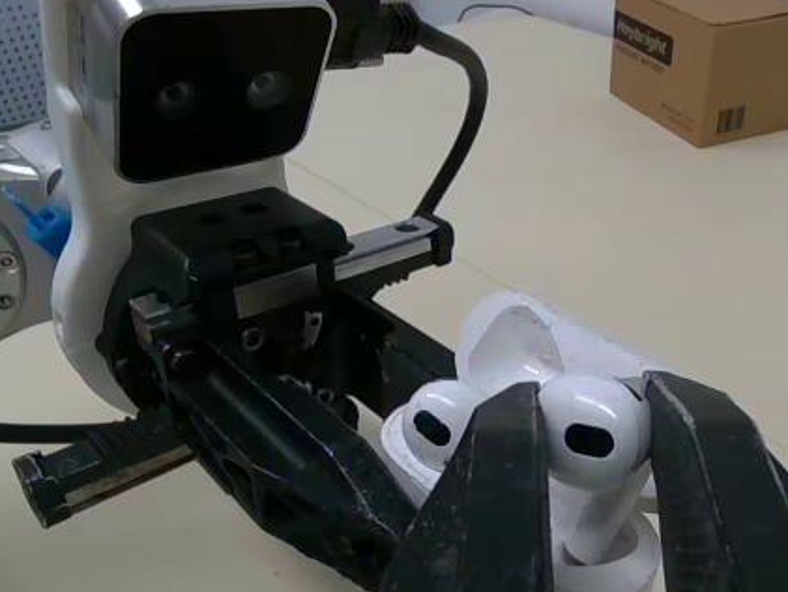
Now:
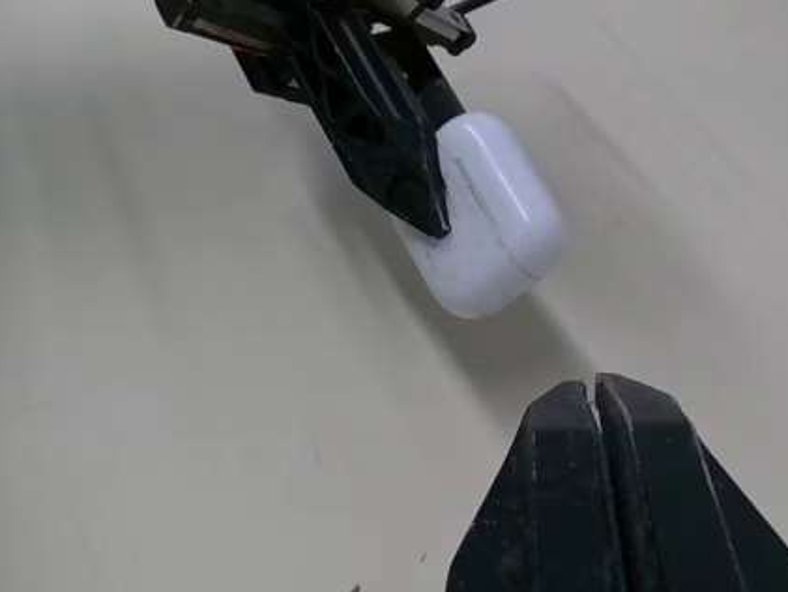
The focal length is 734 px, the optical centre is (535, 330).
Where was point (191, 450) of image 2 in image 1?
out of view
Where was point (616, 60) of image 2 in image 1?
hidden
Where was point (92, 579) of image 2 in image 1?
out of view
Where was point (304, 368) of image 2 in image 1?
out of view
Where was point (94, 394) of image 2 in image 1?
out of view
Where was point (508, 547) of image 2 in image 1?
on the gripper
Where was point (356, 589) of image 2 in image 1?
out of view
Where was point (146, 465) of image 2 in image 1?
out of view
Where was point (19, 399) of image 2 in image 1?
out of view
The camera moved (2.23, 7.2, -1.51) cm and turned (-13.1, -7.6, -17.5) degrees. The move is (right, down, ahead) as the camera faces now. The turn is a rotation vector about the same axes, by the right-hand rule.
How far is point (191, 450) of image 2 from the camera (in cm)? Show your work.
Same point in image 1: out of view, so can't triangulate
Depth by eye ≈ 21.3 cm
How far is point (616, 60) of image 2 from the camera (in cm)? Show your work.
Same point in image 1: hidden, so can't triangulate
Depth by eye ≈ 37.8 cm
